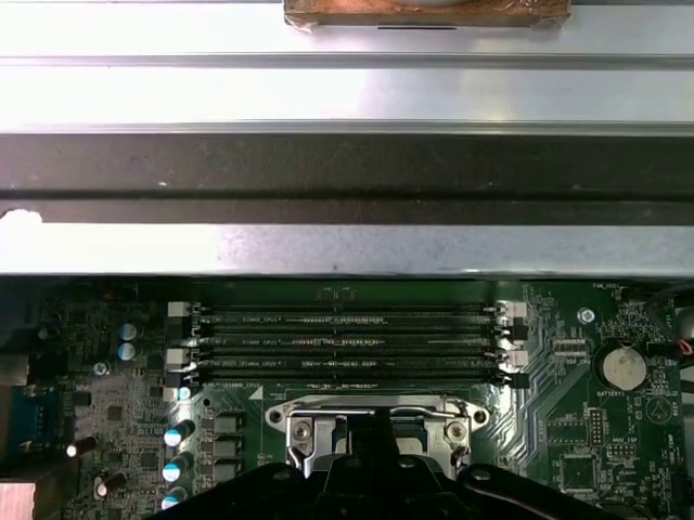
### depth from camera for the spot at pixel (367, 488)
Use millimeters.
100 millimeters.

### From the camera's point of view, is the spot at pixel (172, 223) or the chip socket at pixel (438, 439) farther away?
The chip socket at pixel (438, 439).

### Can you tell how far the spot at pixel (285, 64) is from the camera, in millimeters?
237 millimeters.

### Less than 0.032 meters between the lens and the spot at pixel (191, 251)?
No.

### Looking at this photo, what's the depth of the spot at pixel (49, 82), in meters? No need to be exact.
0.23 meters.

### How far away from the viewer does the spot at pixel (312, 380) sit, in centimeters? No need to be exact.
20 centimeters.

